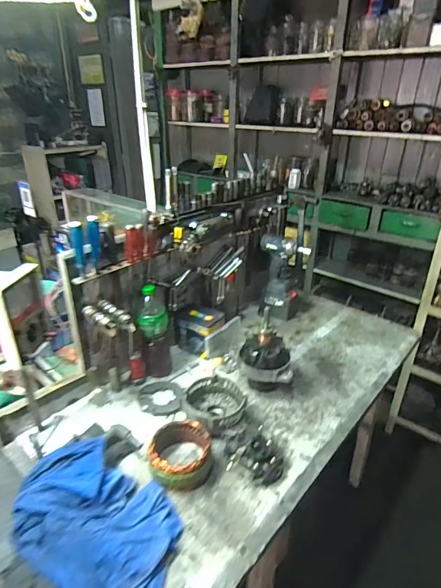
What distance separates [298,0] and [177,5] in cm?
72.9

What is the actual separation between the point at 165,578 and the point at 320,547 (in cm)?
100.2

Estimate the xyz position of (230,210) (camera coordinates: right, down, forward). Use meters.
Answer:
(0.031, -0.267, 1.222)

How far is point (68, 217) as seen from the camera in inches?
63.53

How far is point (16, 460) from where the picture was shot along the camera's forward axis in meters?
0.867

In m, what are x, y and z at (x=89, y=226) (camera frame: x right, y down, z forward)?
(-0.285, -0.147, 0.827)

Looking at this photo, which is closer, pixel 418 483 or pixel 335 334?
pixel 335 334

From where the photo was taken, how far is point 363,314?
1.413 metres

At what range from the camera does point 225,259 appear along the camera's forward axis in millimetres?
1281

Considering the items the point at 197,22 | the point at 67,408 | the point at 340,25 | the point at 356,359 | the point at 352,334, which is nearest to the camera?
the point at 67,408

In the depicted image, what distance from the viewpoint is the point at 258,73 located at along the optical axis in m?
2.297

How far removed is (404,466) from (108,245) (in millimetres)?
1797

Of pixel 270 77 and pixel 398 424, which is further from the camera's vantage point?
pixel 270 77

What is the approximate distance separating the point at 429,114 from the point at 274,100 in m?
0.882

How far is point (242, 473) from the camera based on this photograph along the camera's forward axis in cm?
81.3

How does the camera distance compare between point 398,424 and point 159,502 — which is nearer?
point 159,502

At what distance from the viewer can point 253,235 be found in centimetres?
134.5

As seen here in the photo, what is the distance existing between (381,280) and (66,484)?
193.8 cm

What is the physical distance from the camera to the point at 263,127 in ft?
7.855

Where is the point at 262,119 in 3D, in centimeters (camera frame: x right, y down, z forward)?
(25.9, -108.1, 235.8)

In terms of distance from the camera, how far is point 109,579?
623mm

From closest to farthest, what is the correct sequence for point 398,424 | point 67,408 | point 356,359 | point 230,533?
point 230,533
point 67,408
point 356,359
point 398,424

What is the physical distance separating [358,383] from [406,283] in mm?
1212
